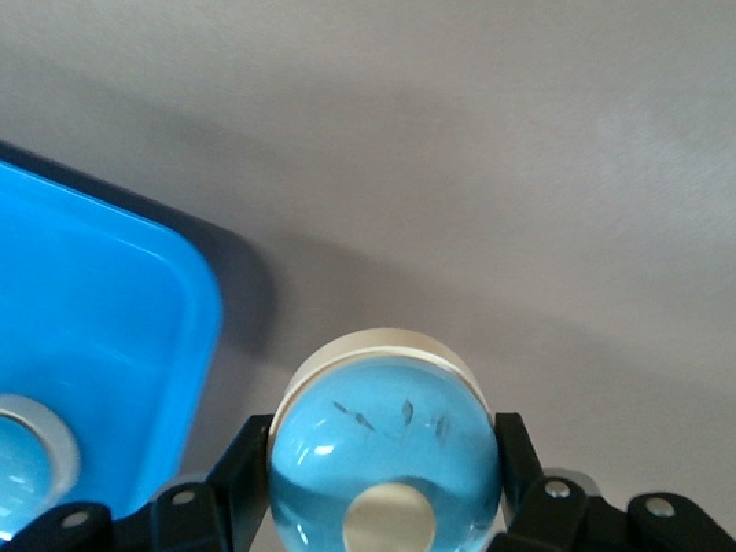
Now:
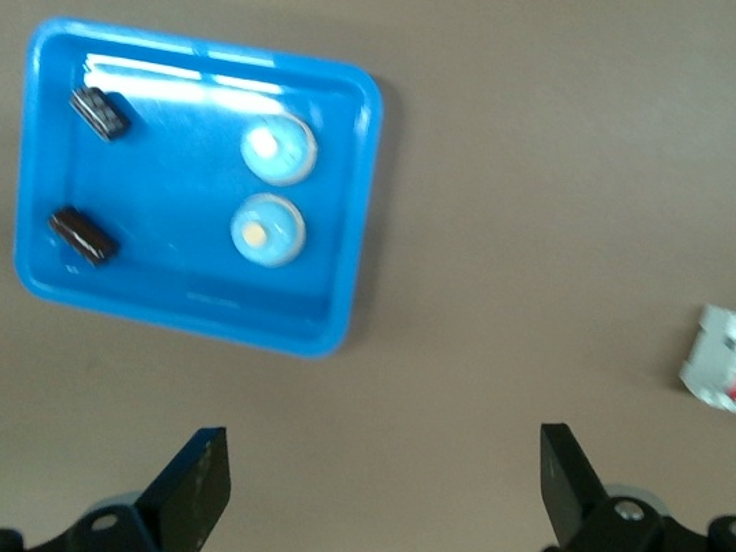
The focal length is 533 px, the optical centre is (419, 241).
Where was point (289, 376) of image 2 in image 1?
out of view
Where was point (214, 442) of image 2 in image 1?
on the gripper
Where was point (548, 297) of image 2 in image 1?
out of view
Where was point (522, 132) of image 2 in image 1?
[484, 393]
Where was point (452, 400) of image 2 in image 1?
out of view
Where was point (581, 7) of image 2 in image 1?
[643, 196]
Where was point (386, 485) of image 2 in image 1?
out of view
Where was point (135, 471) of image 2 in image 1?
out of view
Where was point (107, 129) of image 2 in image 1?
out of view
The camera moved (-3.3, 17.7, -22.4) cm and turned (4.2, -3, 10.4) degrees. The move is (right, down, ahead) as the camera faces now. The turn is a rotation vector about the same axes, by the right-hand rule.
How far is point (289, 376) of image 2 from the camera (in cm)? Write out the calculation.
Match in image 1: out of view, so can't triangulate
Depth ≈ 52.2 cm
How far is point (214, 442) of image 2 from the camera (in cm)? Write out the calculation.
Match in image 1: it moves with the camera, so can't triangulate
Depth ≈ 14.0 cm
